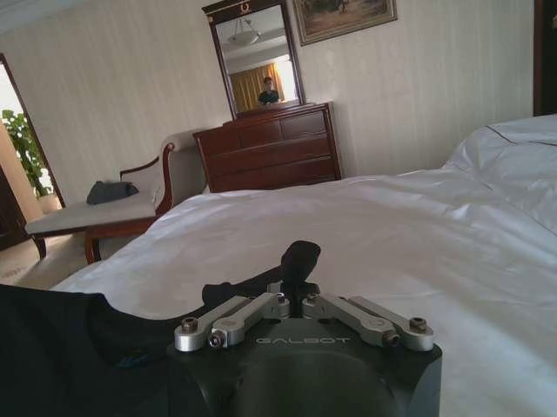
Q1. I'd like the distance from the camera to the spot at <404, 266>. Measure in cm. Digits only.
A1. 56

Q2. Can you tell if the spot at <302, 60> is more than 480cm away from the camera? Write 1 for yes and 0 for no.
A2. 0

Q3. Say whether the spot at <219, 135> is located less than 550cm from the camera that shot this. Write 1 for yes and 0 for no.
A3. 1

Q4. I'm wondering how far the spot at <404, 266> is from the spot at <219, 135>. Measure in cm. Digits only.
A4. 250

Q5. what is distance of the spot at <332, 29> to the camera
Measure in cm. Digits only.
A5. 283

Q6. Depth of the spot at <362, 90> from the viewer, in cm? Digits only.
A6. 294

